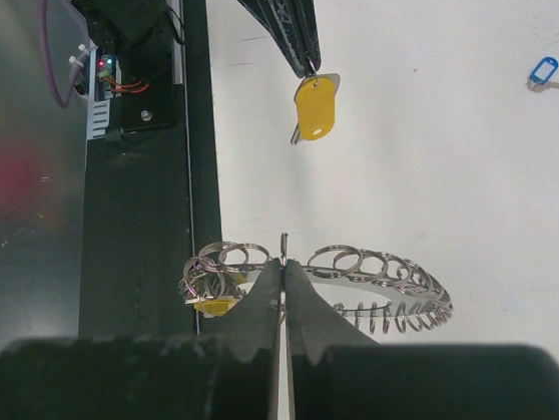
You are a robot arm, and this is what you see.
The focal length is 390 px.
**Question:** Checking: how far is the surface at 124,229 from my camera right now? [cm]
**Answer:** around 46.2 cm

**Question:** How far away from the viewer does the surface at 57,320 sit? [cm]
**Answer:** around 43.1 cm

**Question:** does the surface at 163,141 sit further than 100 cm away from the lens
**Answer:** no

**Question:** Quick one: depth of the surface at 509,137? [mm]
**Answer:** around 481 mm

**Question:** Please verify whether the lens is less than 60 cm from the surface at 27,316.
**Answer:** yes

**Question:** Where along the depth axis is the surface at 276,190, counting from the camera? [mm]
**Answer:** around 474 mm

